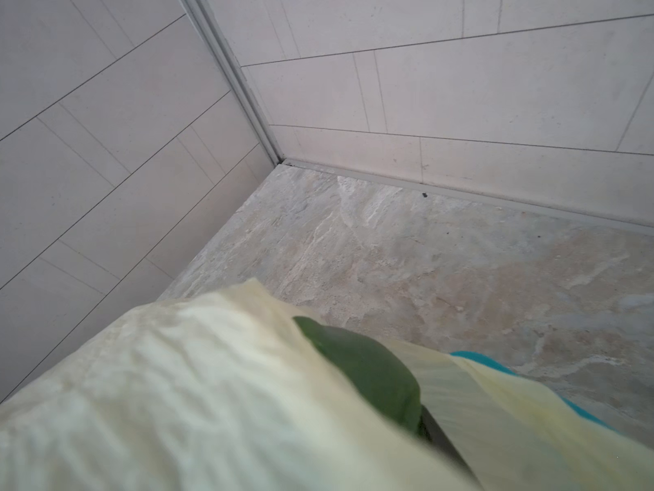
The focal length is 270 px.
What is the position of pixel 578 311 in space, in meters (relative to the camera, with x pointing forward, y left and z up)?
(0.288, -0.274, -0.068)

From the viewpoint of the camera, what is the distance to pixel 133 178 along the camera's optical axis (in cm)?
54.3

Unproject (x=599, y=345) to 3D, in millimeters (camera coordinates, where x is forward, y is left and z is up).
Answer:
(264, -275, -94)

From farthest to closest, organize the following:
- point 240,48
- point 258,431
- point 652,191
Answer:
point 240,48 > point 652,191 > point 258,431

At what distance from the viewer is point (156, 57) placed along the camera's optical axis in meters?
0.519

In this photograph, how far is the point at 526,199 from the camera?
386 mm

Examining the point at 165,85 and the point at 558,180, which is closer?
the point at 558,180

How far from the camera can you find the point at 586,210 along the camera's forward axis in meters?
0.346

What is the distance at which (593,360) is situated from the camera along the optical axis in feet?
0.850

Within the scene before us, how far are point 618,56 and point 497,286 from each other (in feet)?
0.748

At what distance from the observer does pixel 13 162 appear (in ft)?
1.420

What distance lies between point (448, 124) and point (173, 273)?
24.33 inches

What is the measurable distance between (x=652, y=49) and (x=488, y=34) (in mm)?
133

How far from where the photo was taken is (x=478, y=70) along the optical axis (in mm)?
320

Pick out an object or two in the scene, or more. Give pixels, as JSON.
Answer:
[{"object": "green fruit", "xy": [361, 374]}]

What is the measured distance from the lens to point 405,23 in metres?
0.337

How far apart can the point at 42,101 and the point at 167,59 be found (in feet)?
0.663

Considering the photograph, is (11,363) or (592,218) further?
(11,363)
